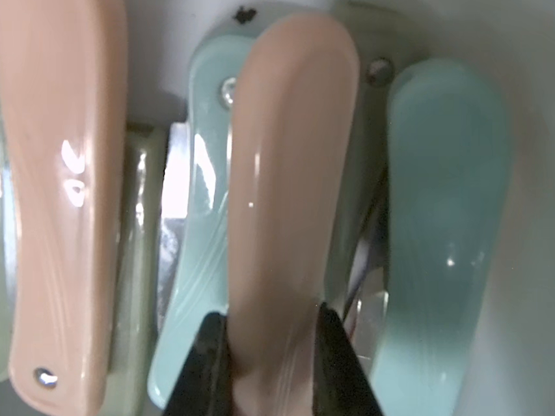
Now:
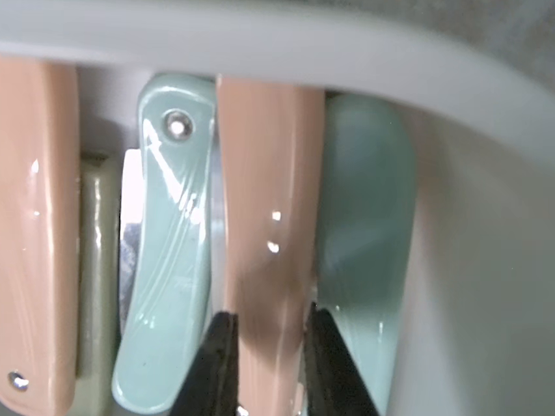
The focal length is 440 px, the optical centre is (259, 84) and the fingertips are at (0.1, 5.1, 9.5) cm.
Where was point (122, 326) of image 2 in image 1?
[160, 319]
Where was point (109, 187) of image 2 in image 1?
[155, 163]
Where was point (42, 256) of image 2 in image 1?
[81, 237]
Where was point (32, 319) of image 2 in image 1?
[65, 309]
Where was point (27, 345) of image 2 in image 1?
[58, 338]
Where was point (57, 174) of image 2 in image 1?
[103, 142]
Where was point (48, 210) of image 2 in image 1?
[90, 184]
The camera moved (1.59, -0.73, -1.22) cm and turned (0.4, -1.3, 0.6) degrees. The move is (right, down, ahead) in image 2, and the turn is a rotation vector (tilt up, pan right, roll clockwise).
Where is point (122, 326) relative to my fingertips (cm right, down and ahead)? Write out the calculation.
Same point in image 1: (160, 319)
Lens distortion: small
Corrected for the turn = (160, 319) rotated by (-0.4, 1.3, -0.6) degrees = (173, 323)
Parallax in x = 173 - 122 = 51 px
Pixels from centre = 173 - 259 = -86 px
Depth = (focal length · move right - pixels from centre · move ahead) / parallax = (440 · 1.59 - (-86) · (-1.22)) / 51 = (699.6 - 104.92) / 51 = 594.68 / 51 = 11.7 cm
Right of the camera ≈ -3.6 cm
Down from the camera ≈ 6.0 cm
From the fingertips = (right, down, depth) - fingertips = (-3.6, 6.0, 11.7) - (0.1, 5.1, 9.5) = (-3.7, 0.9, 2.2) cm
Would closing now pinch that exact spot? no
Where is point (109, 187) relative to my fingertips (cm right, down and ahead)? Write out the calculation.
Same point in image 1: (155, 163)
Lens distortion: small
Corrected for the turn = (155, 163) rotated by (-0.4, 1.3, -0.6) degrees = (166, 167)
Parallax in x = 166 - 109 = 57 px
Pixels from centre = 166 - 259 = -93 px
Depth = (focal length · move right - pixels from centre · move ahead) / parallax = (440 · 1.59 - (-93) · (-1.22)) / 57 = (699.6 - 113.46) / 57 = 586.14 / 57 = 10.3 cm
Right of the camera = (x - centre x) · depth / focal length = (109 - 259) · 10.3 / 440 = -3.5 cm
Down from the camera = (y - centre y) · depth / focal length = (187 - 84) · 10.3 / 440 = 2.4 cm
From the fingertips = (right, down, depth) - fingertips = (-3.5, 2.4, 10.3) - (0.1, 5.1, 9.5) = (-3.6, -2.7, 0.8) cm
Would closing now pinch that exact spot? no
